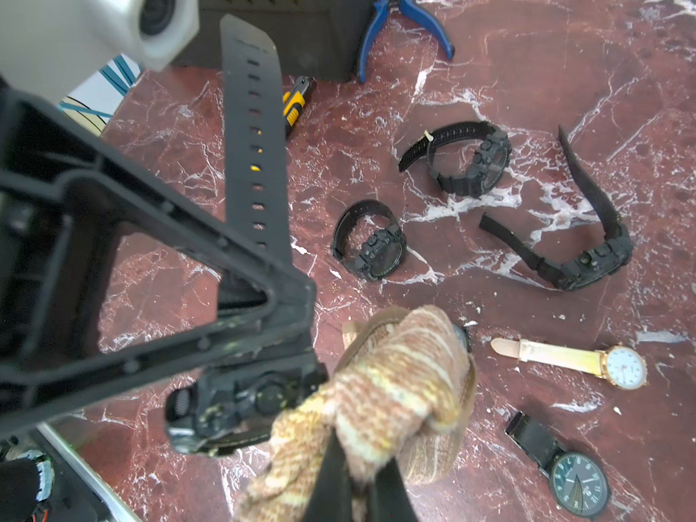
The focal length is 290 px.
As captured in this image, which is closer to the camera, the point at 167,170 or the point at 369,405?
the point at 369,405

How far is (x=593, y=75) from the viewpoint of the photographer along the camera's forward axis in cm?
30.5

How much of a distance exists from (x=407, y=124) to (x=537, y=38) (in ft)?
0.574

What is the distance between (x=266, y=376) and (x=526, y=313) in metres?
0.258

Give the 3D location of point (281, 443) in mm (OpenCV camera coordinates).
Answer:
(-18, 46, 81)

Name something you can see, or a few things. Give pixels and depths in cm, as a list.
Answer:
- chunky black digital watch (235,402): 8.7 cm
- gold-cased white-dial watch (624,366): 22.9 cm
- buckled black sport watch (371,245): 26.7 cm
- dark-dial round watch (579,485): 21.9 cm

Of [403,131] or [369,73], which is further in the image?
[369,73]

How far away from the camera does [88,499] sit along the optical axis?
319 mm

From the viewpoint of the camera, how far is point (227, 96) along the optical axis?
0.106 meters

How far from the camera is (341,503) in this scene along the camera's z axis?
0.202 ft

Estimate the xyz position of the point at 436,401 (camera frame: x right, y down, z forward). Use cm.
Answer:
(2.2, 3.2, 7.2)

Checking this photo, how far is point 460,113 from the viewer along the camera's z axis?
1.092 ft

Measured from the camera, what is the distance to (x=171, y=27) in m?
0.107

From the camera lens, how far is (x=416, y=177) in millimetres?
327

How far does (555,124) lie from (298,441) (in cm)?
36.9

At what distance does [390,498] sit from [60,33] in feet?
0.479

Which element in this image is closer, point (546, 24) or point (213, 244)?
point (213, 244)

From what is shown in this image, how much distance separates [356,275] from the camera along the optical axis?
301 mm
